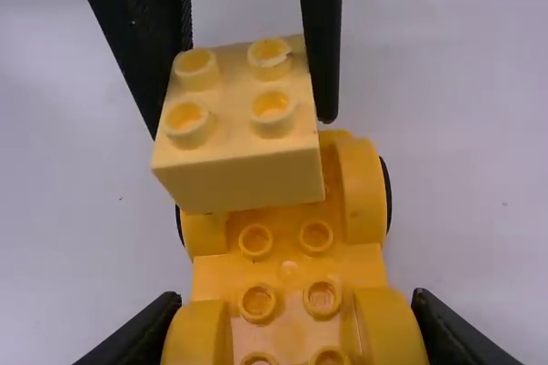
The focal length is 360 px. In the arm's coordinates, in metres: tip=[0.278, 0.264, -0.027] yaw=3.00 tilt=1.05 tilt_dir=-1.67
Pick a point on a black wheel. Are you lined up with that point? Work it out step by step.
Black wheel: at (388, 193)
Going straight down, the gripper lands at: (294, 311)
Offset right in the image ≈ 0.028 m
Offset up in the image ≈ 0.030 m
Image right, in the arm's axes = (cos(yaw), sin(yaw)) = (cos(3.00), sin(3.00)) = (-0.990, 0.141)
Image up, in the arm's axes = (-sin(yaw), cos(yaw)) = (-0.141, -0.990)
Move = offset right · image right + offset up · image up = 0.028 · (-0.990, 0.141) + 0.030 · (-0.141, -0.990) = (-0.032, -0.026) m
Goal = tip + move = (0.278, 0.264) + (-0.032, -0.026) = (0.246, 0.238) m
Distance to move = √((-0.032)² + (-0.026)²) = 0.041 m
Lined up (within 0.02 m)? 0.041 ≥ 0.02, so no
